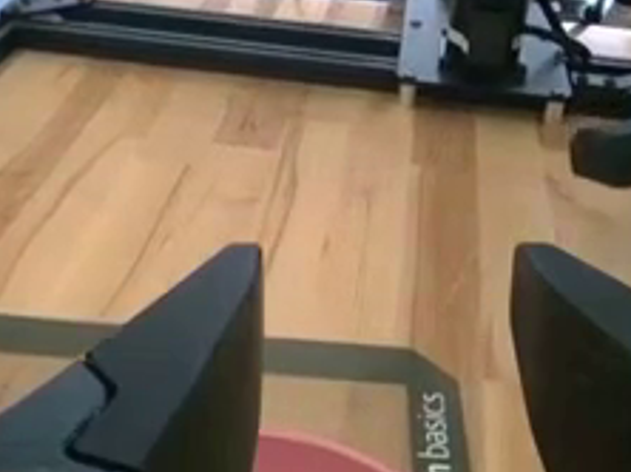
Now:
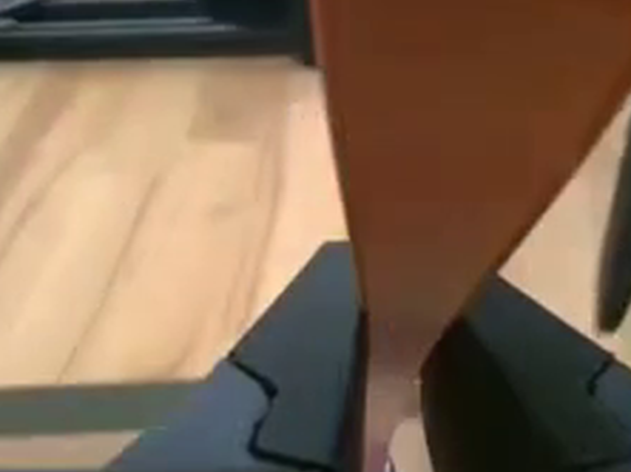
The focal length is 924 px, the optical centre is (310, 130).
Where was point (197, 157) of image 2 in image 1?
[224, 155]
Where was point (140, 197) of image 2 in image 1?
[173, 182]
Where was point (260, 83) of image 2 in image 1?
[280, 102]
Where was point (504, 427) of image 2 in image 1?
on the gripper
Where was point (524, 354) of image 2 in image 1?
on the gripper
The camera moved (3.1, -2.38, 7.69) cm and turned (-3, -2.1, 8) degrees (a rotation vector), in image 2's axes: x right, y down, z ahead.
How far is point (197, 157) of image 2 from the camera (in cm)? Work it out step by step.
In image 1: (224, 155)
Lens distortion: small
Corrected for the turn = (224, 155) rotated by (3, 2.1, -8) degrees = (259, 116)
Parallax in x = 259 − 197 = 62 px
Pixels from centre = 259 − 310 = -51 px
Depth = (focal length × move right − pixels from centre × move ahead) / parallax = (924 × 3.1 − (-51) × 7.69) / 62 = (2864.4 − (-392.19)) / 62 = 3256.59 / 62 = 52.5 cm
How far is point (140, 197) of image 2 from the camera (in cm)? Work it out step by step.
In image 1: (173, 182)
Lens distortion: small
Corrected for the turn = (173, 182) rotated by (3, 2.1, -8) degrees = (213, 150)
Parallax in x = 213 − 140 = 73 px
Pixels from centre = 213 − 310 = -97 px
Depth = (focal length × move right − pixels from centre × move ahead) / parallax = (924 × 3.1 − (-97) × 7.69) / 73 = (2864.4 − (-745.93)) / 73 = 3610.33 / 73 = 49.5 cm
